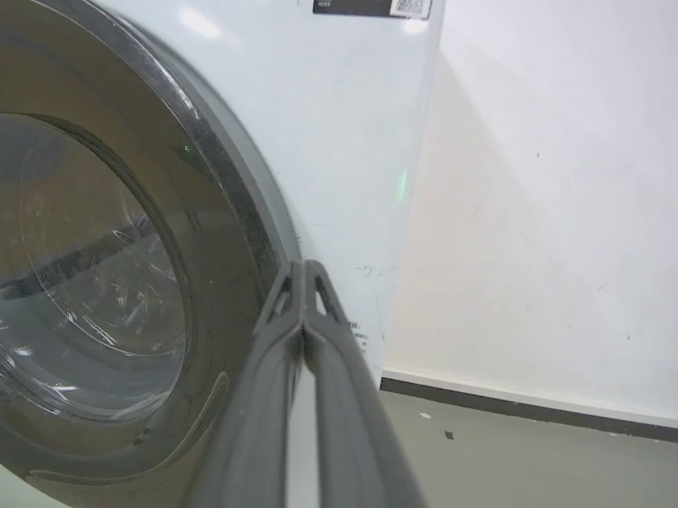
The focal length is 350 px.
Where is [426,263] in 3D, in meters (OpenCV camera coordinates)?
(0.185, 0.020, 0.768)

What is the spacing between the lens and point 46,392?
1.083ft

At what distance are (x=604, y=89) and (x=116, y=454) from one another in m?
0.878

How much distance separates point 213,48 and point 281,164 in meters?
0.084

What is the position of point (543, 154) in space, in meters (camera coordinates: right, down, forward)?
(0.372, -0.183, 0.672)

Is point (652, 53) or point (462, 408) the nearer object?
point (652, 53)

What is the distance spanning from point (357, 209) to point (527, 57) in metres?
0.590

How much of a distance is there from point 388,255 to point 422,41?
0.127 meters

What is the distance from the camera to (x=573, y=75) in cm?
62.5

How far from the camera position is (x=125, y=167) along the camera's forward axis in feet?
0.722

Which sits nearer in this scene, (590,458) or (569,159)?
(569,159)

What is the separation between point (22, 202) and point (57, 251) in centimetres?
5.6

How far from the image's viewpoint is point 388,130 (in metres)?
0.211

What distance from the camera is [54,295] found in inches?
13.36

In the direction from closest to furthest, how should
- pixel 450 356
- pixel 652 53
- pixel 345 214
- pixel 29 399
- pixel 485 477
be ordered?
1. pixel 345 214
2. pixel 29 399
3. pixel 652 53
4. pixel 485 477
5. pixel 450 356

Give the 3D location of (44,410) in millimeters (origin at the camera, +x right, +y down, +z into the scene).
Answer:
(-309, 166, 323)

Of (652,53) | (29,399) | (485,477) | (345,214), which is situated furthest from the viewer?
(485,477)

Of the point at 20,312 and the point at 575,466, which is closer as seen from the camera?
the point at 20,312

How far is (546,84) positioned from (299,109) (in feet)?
1.982

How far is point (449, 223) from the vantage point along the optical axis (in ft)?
2.406

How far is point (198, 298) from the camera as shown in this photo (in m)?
0.231

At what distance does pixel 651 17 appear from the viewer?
23.10 inches

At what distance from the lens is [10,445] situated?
0.325m
